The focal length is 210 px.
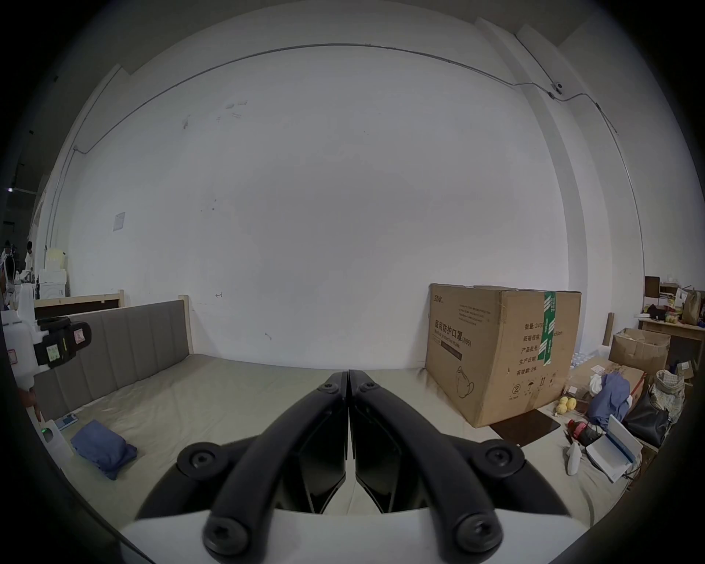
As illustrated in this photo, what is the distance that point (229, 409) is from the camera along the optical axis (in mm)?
601

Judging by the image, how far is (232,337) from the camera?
109.1 cm

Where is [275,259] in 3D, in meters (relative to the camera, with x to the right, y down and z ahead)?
(-0.419, -0.127, 1.090)

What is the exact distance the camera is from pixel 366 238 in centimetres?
110.3

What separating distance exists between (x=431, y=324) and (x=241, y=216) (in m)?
1.251

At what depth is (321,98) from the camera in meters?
1.070

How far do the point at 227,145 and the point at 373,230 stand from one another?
1.170 meters

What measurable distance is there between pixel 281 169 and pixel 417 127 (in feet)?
3.010

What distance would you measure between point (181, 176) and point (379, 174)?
1412 millimetres

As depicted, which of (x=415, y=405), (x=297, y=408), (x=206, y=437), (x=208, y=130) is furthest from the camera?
(x=208, y=130)

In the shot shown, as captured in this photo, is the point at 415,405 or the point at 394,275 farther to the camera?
the point at 394,275

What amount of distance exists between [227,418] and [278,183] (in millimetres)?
1182

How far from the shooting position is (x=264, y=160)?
3.512 feet

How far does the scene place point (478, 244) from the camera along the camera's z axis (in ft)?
3.676

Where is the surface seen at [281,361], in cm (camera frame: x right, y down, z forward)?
(-41.0, 45.3, 110.3)

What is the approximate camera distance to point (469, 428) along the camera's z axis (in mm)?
535

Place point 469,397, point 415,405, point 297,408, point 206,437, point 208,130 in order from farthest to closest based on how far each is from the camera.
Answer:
point 208,130 > point 415,405 > point 469,397 > point 206,437 > point 297,408

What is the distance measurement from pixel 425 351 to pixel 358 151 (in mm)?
1244

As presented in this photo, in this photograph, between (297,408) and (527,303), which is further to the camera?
(527,303)

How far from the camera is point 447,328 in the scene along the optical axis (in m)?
0.879

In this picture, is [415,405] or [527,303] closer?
[527,303]

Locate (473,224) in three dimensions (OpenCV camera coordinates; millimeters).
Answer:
(741, -359, 1116)

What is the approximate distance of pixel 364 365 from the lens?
111.8 cm
